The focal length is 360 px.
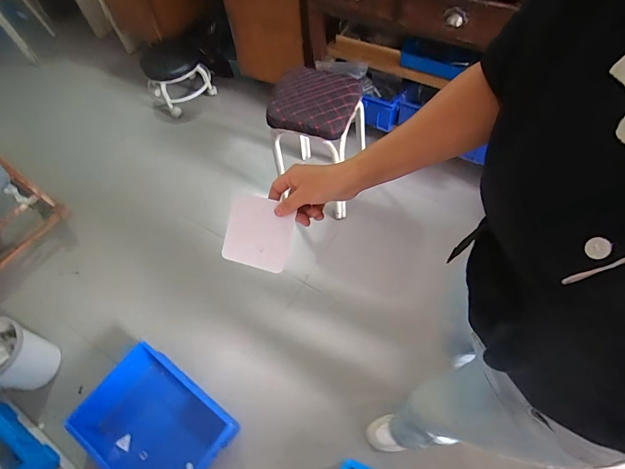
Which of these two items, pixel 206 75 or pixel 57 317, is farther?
pixel 206 75

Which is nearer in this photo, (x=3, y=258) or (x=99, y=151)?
(x=3, y=258)

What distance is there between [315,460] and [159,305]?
89.1 cm

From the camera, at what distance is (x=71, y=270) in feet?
4.71

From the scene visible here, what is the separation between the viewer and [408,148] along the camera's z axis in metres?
0.41

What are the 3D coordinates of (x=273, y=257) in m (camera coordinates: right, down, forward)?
(-0.051, 0.030, 0.471)

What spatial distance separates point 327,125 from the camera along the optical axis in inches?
44.70

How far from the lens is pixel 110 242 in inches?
60.05

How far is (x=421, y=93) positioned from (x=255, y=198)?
1.27 meters

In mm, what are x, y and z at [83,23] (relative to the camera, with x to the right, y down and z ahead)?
(-1431, -1318, 2244)

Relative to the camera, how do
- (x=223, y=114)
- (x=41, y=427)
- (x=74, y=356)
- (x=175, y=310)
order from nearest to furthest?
(x=41, y=427)
(x=74, y=356)
(x=175, y=310)
(x=223, y=114)

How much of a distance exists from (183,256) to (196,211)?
0.21m

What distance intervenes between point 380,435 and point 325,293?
18.96 inches

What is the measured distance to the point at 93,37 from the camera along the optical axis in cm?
228.2

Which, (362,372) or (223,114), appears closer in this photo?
(362,372)

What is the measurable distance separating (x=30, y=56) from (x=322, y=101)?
1.77m

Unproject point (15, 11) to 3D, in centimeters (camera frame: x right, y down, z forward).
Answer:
(-170.2, -127.2, 205.7)

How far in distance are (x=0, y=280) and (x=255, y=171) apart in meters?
1.11

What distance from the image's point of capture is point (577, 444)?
1.302 feet

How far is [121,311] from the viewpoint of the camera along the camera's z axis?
57.31 inches

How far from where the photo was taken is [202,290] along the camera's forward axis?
163.4 centimetres

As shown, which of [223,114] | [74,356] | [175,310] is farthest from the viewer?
[223,114]

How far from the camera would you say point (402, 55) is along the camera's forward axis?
4.490 ft
